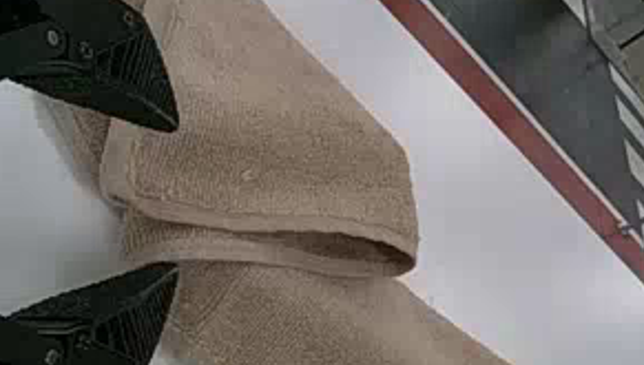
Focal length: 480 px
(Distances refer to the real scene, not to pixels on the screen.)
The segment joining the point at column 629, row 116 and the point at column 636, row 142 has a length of 53.2 centimetres.
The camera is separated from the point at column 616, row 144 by 399.6 centimetres.
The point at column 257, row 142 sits 23.0 centimetres from the camera.
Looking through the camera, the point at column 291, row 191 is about 23.2 centimetres away.
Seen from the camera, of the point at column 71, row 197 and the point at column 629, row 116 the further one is the point at column 629, row 116.
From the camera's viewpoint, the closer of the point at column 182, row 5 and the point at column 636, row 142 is the point at column 182, row 5.
